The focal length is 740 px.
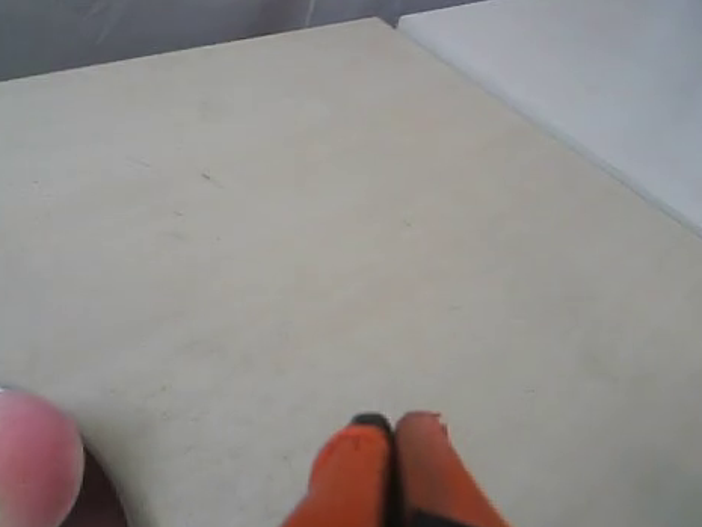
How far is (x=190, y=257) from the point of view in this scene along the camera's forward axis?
584 mm

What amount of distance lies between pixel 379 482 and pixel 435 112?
83.9 centimetres

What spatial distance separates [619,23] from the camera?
4.445ft

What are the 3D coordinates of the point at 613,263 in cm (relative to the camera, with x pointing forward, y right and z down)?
(76.3, 27.3, 0.0)

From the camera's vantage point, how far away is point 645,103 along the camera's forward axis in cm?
109.2

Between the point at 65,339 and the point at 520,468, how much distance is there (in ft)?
1.049

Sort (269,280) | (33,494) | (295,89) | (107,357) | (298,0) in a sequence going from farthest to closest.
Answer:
(298,0) → (295,89) → (269,280) → (107,357) → (33,494)

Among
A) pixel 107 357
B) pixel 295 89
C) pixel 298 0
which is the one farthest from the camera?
pixel 298 0

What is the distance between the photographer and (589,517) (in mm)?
508

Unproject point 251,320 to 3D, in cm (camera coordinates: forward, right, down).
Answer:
(55.2, -7.3, 4.2)

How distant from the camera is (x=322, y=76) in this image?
88.2 centimetres

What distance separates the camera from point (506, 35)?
1.123m

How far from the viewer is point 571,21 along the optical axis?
127.5 cm

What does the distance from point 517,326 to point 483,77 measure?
18.60 inches

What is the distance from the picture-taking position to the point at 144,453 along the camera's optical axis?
1.469 feet

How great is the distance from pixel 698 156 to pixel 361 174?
0.538 m

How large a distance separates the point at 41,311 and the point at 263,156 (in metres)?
0.279

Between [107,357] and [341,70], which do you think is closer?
[107,357]

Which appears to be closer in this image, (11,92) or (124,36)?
(11,92)

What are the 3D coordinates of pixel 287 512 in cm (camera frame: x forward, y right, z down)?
(44.6, -3.8, 14.8)

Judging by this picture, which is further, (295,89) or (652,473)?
(295,89)

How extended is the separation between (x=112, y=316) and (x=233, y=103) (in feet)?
1.079

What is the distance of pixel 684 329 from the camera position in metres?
0.710
